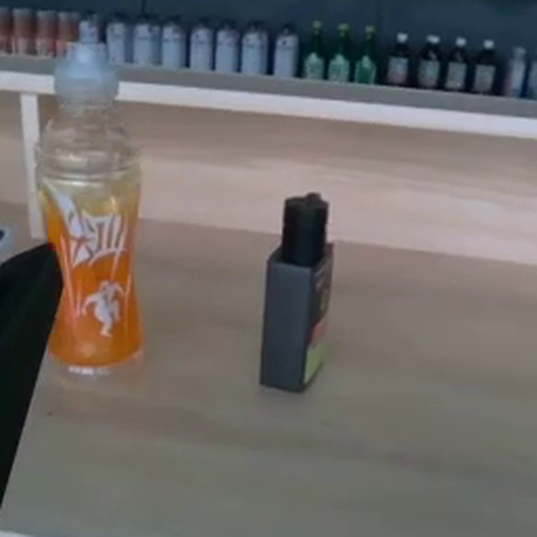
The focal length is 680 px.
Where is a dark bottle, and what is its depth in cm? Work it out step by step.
Location: (297, 304)
Endpoints: (290, 392), (305, 196)
Size in pixels = sqrt((305 - 290)**2 + (392 - 196)**2) = 197 px
True size ~ 14.6 cm
Depth = focal length * true size / size in pixels = 680 * 14.6 / 197 = 50.4 cm
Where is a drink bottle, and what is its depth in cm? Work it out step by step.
Location: (88, 230)
Endpoints: (38, 199), (139, 197)
Size in pixels = sqrt((139 - 38)**2 + (199 - 197)**2) = 101 px
True size ~ 6.3 cm
Depth = focal length * true size / size in pixels = 680 * 6.3 / 101 = 42.4 cm
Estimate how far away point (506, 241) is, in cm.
74.8
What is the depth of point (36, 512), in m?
0.41
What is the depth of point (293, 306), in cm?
47.6
